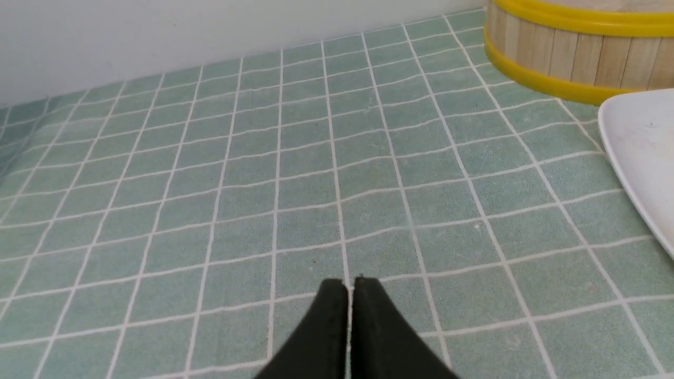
Distance from camera: which is greater, point (x=582, y=190) or point (x=370, y=365)?
=> Point (x=582, y=190)
Is the basket wall @ (x=574, y=53) farther from the camera than point (x=551, y=331)?
=> Yes
When you look at this photo, can you tell me which of the two, point (x=308, y=49) or point (x=306, y=207), is positioned farther away from the camera that took it?
=> Point (x=308, y=49)
Between point (x=487, y=283) and point (x=622, y=97), what's closest to the camera?
=> Point (x=487, y=283)
